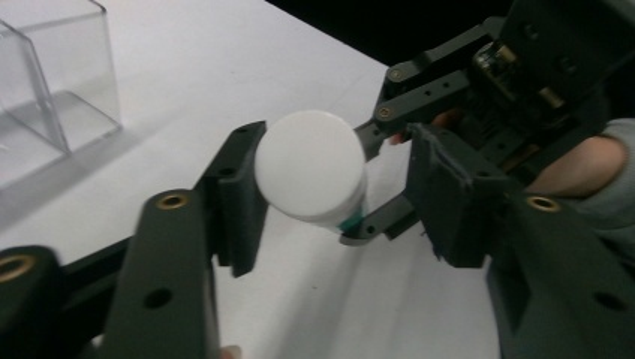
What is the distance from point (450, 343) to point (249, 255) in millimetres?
176

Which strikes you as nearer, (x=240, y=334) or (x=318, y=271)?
(x=240, y=334)

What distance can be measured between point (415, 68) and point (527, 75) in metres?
0.050

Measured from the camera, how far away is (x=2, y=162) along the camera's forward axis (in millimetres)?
191

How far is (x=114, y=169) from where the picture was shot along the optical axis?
8.40 inches

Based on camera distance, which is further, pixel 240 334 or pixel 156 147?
pixel 156 147

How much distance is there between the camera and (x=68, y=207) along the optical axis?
0.188m

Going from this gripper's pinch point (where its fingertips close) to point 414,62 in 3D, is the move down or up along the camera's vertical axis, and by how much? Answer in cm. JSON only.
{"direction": "up", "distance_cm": 5.6}

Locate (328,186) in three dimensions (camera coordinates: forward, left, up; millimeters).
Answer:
(89, -3, -2)

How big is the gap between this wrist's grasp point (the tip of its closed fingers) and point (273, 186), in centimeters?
2.6

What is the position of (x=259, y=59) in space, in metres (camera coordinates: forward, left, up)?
(0.364, 0.065, 0.136)

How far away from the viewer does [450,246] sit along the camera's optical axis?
85 mm

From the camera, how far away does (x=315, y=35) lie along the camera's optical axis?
45.1cm

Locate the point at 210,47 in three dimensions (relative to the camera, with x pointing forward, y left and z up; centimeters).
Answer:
(34.8, 11.5, 14.3)

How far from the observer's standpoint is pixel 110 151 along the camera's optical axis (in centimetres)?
22.1

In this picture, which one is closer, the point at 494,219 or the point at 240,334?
the point at 494,219

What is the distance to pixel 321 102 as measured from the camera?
344mm

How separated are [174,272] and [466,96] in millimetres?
155

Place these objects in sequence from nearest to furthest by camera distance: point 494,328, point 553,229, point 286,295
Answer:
1. point 553,229
2. point 286,295
3. point 494,328

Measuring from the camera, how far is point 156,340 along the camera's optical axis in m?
0.049

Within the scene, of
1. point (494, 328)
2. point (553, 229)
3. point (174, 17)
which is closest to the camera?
point (553, 229)

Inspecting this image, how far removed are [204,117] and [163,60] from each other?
0.086 m

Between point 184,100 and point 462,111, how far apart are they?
22.1cm

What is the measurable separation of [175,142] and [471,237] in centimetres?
22.3

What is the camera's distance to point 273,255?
0.687ft

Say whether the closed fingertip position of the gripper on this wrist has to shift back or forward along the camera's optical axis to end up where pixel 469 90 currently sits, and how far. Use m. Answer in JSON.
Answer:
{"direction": "forward", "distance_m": 0.052}

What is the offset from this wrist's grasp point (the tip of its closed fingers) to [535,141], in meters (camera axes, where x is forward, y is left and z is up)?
(0.038, -0.094, 0.013)
